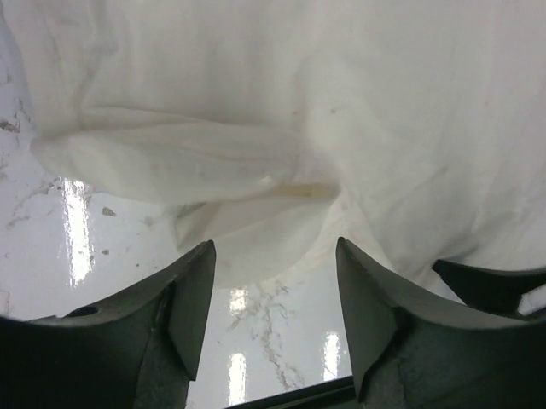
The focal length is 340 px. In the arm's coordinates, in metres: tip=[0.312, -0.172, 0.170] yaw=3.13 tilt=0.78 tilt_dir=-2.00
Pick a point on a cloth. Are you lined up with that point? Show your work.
Cloth: pixel (404, 104)
Where the gripper would land if lowered vertically: (212, 198)
Error right in the image ≈ 0.204 m
Error up in the image ≈ 0.086 m
Image right, in the arm's axes = (cos(yaw), sin(yaw)) = (cos(3.13), sin(3.13)) = (-1.000, 0.012)
Image up, in the arm's axes = (-sin(yaw), cos(yaw)) = (-0.012, -1.000)
Move = error right · image right + error up · image up = 0.204 · (-1.000, 0.012) + 0.086 · (-0.012, -1.000) = (-0.205, -0.084) m
New position = tip + move = (0.312, -0.172) + (-0.205, -0.084) = (0.107, -0.256) m
Length of the move = √((-0.205)² + (-0.084)²) = 0.222 m
Lined up (within 0.02 m)? 0.222 ≥ 0.02, so no
